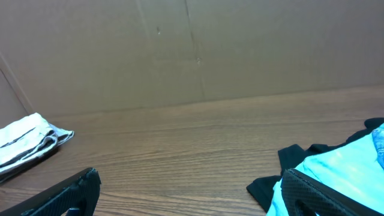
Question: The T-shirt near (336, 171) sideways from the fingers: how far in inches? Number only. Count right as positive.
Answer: +8.2

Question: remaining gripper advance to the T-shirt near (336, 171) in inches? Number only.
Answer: 5.6

